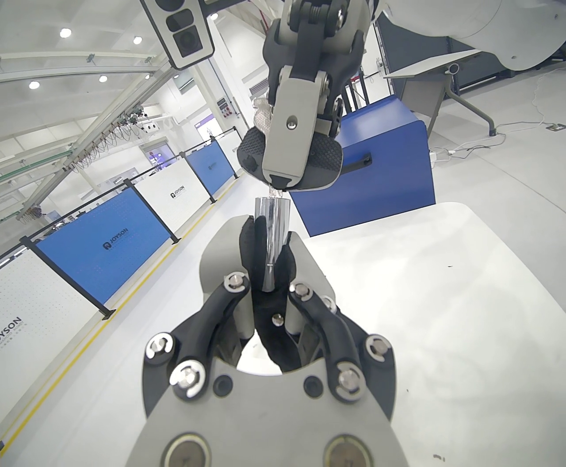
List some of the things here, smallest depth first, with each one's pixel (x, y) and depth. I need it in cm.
1. blue box: [388, 144], 54.5 cm
2. white folding table: [427, 81], 191.0 cm
3. blue barrier panel: [101, 249], 254.6 cm
4. white barrier panel: [175, 193], 378.7 cm
5. blue barrier panel: [209, 163], 474.0 cm
6. white barrier panel: [229, 143], 553.8 cm

